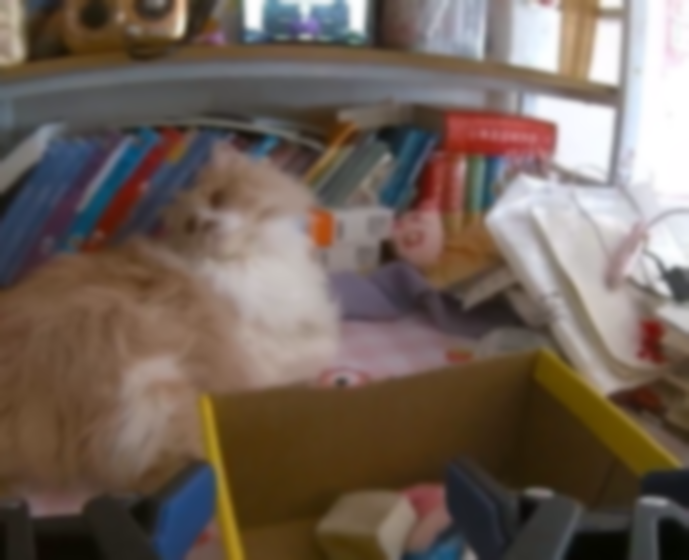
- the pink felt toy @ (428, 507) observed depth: 30.8 centimeters
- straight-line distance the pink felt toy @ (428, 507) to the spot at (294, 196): 32.6 centimeters
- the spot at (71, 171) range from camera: 59.2 centimeters
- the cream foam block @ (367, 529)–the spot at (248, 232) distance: 31.0 centimeters
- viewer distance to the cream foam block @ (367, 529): 28.4 centimeters
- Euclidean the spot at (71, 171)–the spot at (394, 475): 52.6 centimeters
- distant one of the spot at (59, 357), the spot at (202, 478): the spot at (59, 357)
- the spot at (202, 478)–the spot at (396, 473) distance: 25.3 centimeters
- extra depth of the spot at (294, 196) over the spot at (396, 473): 16.9 centimeters
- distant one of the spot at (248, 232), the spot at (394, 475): the spot at (248, 232)
